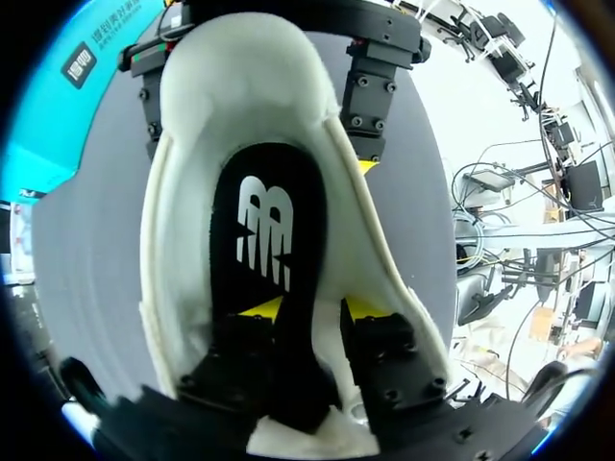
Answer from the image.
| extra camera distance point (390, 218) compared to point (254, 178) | 5.2cm |
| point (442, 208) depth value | 16.4cm |
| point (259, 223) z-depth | 10.1cm |
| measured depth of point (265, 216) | 10.2cm |
